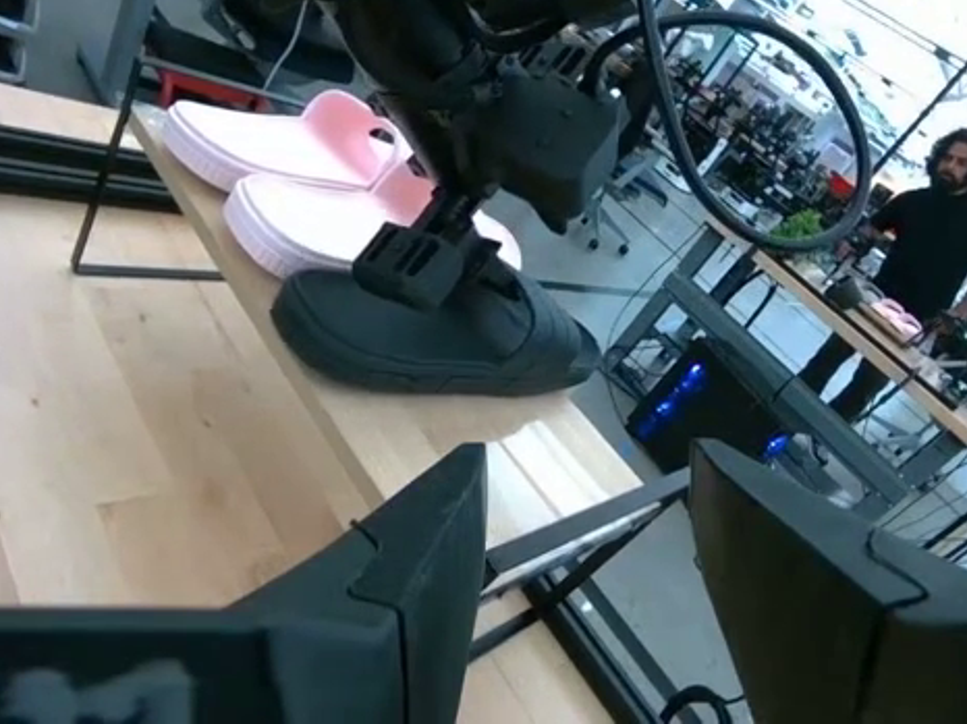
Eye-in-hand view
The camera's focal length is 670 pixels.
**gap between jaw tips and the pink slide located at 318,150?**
17.3 in

